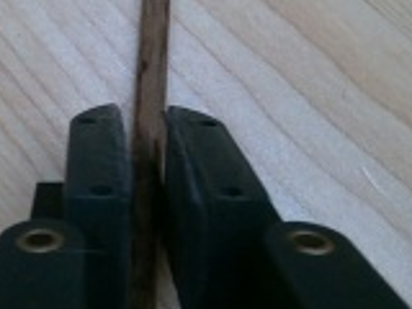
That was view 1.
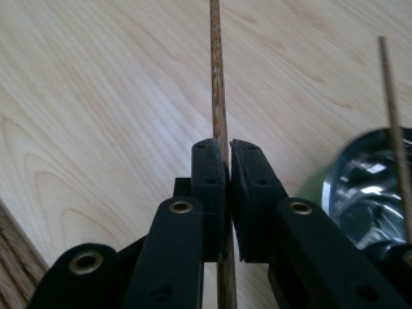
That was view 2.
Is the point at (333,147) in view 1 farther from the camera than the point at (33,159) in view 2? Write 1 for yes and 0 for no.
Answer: 0
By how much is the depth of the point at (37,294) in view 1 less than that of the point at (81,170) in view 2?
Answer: 4.5 in
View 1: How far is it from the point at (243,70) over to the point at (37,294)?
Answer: 3.2 in
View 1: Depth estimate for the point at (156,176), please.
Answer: 3.9 in
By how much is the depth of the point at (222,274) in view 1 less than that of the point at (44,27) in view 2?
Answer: 5.5 in
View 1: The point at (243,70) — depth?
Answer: 5.0 in
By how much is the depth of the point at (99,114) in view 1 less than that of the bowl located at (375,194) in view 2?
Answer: 3.2 in
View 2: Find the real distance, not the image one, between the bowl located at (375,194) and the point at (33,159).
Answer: 8.4 in
